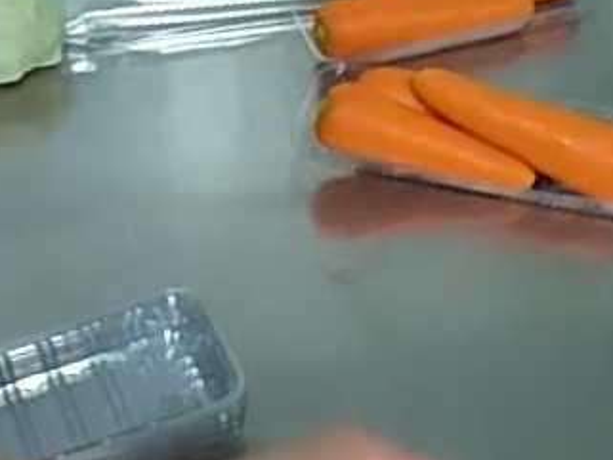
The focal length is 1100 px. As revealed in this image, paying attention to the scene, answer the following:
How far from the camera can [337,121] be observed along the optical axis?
747 millimetres

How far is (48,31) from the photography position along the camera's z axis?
2.571ft

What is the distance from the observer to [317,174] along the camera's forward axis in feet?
2.610

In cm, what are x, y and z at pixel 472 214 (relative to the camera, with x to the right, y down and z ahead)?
(11.1, -1.0, 77.3)

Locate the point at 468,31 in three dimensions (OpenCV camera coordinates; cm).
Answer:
(11.8, -14.6, 84.7)

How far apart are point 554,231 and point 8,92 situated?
0.405 metres

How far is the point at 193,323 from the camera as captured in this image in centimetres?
64.0

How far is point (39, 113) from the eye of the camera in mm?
825

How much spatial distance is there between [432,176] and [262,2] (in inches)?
8.85

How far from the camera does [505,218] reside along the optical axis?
0.768 meters

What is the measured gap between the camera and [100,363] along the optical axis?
2.056 feet

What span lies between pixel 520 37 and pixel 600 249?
0.204 metres

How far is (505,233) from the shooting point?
0.774 meters

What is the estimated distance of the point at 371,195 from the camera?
777mm

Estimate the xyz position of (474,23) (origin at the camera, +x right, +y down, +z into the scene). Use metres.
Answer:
(0.122, -0.152, 0.847)
